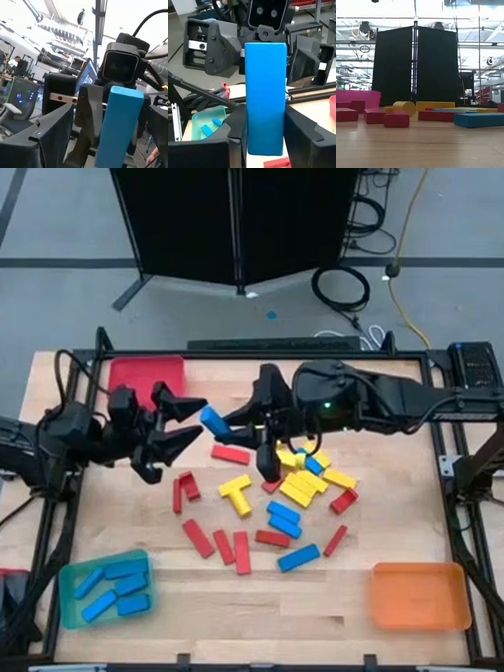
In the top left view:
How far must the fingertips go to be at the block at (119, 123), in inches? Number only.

0.6

